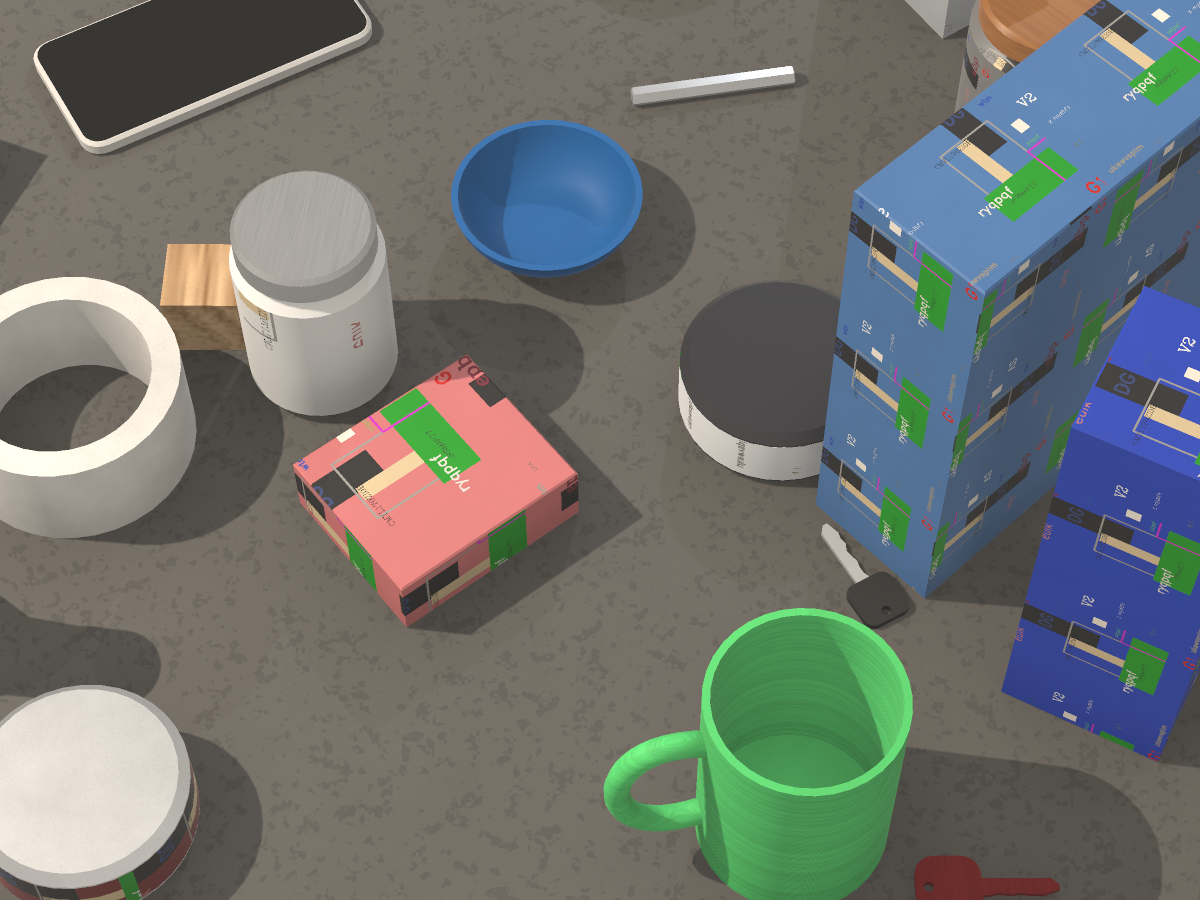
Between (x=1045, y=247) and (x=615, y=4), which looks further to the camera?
(x=615, y=4)

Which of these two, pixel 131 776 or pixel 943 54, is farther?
pixel 943 54

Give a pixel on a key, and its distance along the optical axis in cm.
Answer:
[867,587], 107.2 cm

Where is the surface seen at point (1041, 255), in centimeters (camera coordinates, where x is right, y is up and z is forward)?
(15.3, 6.8, 91.0)

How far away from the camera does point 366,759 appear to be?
103.4 centimetres

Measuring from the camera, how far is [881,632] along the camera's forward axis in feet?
3.49

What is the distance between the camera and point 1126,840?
101.3cm

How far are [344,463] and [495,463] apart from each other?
62mm

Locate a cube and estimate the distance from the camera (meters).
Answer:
(201, 298), 1.116 meters

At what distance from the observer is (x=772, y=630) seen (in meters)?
0.96

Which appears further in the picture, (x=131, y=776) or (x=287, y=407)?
(x=287, y=407)

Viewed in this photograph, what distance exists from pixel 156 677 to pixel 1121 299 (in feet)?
1.35

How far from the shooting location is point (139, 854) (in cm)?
97.6

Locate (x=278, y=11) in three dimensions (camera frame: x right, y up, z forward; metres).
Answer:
(-0.152, 0.207, 1.238)

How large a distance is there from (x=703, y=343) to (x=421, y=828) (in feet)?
0.78

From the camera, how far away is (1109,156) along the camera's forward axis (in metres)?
0.93

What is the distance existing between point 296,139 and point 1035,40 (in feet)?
1.12

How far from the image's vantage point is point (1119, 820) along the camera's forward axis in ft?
3.34

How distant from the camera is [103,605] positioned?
3.519ft
